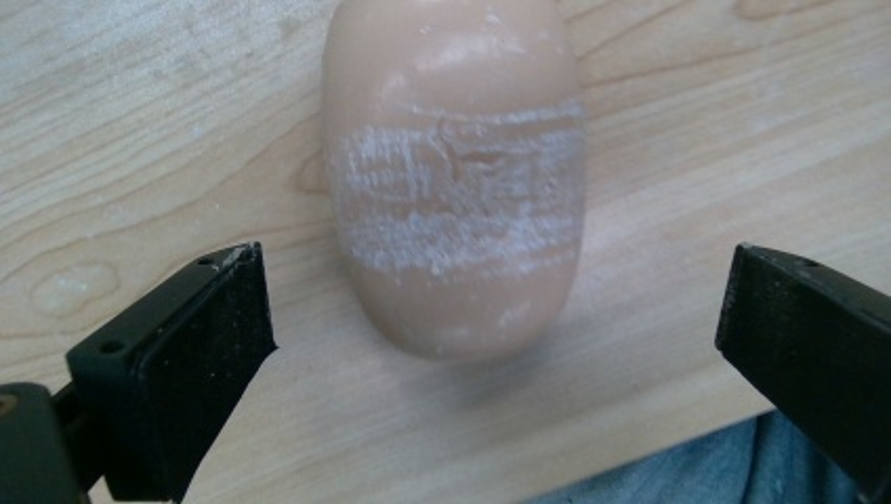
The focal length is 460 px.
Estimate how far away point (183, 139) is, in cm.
11.1
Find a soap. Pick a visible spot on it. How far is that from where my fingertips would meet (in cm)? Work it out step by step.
Where the fingertips would meet: at (486, 260), depth ≈ 11.2 cm
Soap: at (452, 166), depth ≈ 9.2 cm
Forward = object depth - fingertip depth = 9.2 - 11.2 = -2.0 cm
Right of the fingertips ≈ -0.8 cm
Down from the fingertips ≈ -1.9 cm
Straight-line distance = sqrt(forward^2 + right^2 + down^2) = sqrt((-2.0)^2 + (-0.8)^2 + (-1.9)^2) = 2.9 cm
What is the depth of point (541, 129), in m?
0.092
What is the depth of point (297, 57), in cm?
10.7
